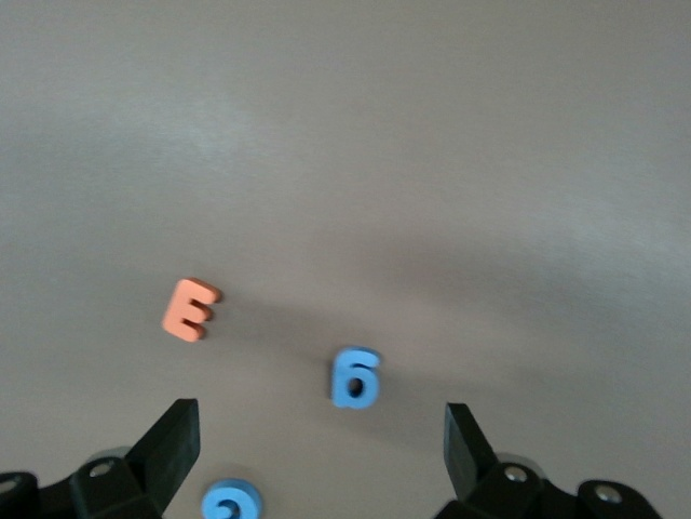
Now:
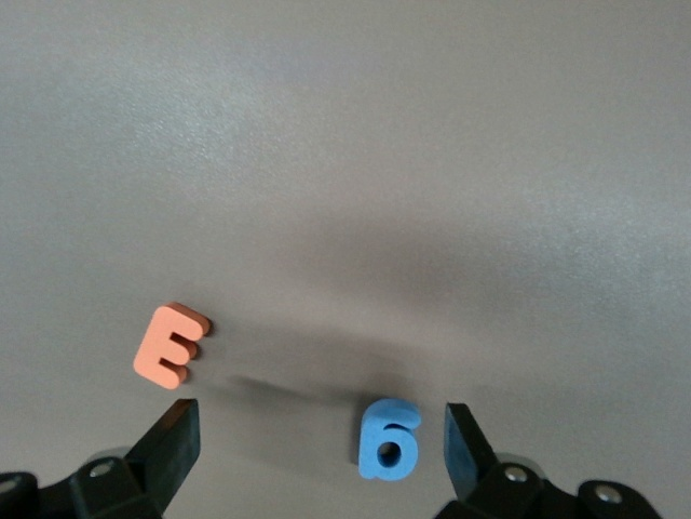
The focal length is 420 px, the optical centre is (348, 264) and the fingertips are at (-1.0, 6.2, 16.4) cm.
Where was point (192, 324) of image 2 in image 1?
[207, 293]
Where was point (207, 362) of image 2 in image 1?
[219, 322]
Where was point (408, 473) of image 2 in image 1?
[371, 402]
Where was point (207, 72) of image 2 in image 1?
[213, 108]
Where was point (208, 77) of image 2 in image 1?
[214, 111]
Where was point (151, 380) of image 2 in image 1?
[175, 334]
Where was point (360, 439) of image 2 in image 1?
[333, 377]
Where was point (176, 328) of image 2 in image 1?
[194, 295]
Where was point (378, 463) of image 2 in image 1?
[347, 394]
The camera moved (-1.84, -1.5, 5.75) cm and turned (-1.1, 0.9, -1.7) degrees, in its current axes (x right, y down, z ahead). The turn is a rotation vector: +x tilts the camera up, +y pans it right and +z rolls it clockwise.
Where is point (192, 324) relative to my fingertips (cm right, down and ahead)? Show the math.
In image 1: (207, 293)
Lens distortion: small
Without the rotation = (207, 293) rotated by (1.1, -0.9, 1.7) degrees = (199, 281)
Shift in y = 281 - 324 = -43 px
Pixels from centre = 281 - 264 = 17 px
Depth = (focal length * move down - pixels from centre * move ahead) / shift = (420 * (-1.5) - 17 * 5.75) / (-43) = (-630 - 97.75) / (-43) = -727.75 / (-43) = 16.9 cm
Right of the camera = (x - centre x) * depth / focal length = (192 - 348) * 16.9 / 420 = -6.3 cm
Down from the camera = (y - centre y) * depth / focal length = (324 - 264) * 16.9 / 420 = 2.4 cm
Offset = (right, down, depth) - fingertips = (-6.3, 2.4, 16.9) - (-1.0, 6.2, 16.4) = (-5.3, -3.8, 0.5) cm
Would the fingertips close on that exact spot? no
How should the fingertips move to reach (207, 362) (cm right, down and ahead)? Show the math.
In image 1: (219, 322)
Lens distortion: small
Without the rotation = (219, 322) rotated by (1.1, -0.9, 1.7) degrees = (211, 310)
Shift in y = 310 - 362 = -52 px
Pixels from centre = 310 - 264 = 46 px
Depth = (focal length * move down - pixels from centre * move ahead) / shift = (420 * (-1.5) - 46 * 5.75) / (-52) = (-630 - 264.5) / (-52) = -894.5 / (-52) = 17.2 cm
Right of the camera = (x - centre x) * depth / focal length = (207 - 348) * 17.2 / 420 = -5.8 cm
Down from the camera = (y - centre y) * depth / focal length = (362 - 264) * 17.2 / 420 = 4.0 cm
Offset = (right, down, depth) - fingertips = (-5.8, 4.0, 17.2) - (-1.0, 6.2, 16.4) = (-4.8, -2.2, 0.8) cm
Would the fingertips close on that exact spot? no
